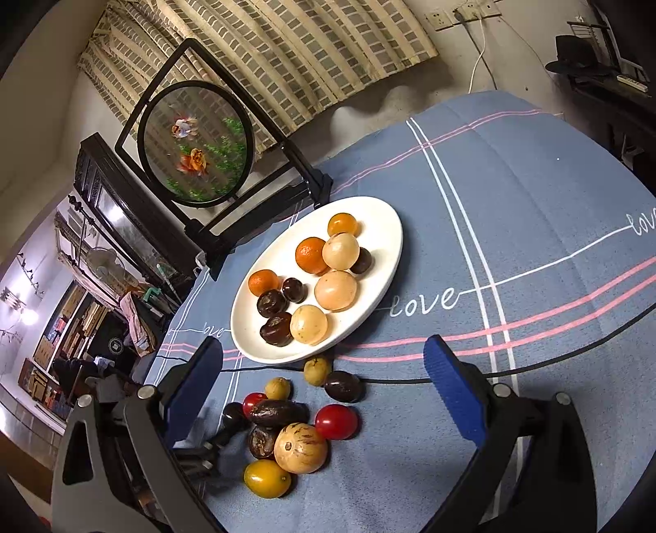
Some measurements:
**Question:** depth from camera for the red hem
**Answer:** Red hem not visible.

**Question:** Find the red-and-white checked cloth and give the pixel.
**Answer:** Not in frame.

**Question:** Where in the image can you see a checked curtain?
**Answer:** (287, 53)

